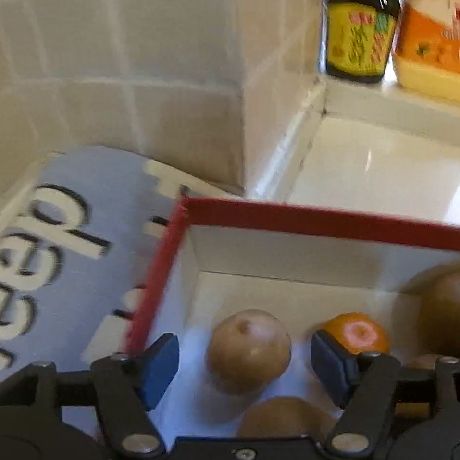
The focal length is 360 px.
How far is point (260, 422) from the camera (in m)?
0.139
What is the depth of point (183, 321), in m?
0.207
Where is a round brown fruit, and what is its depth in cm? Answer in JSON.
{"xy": [249, 347], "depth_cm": 16.5}
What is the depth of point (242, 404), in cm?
18.2
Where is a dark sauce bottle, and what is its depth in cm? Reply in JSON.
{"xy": [362, 6], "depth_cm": 30.6}
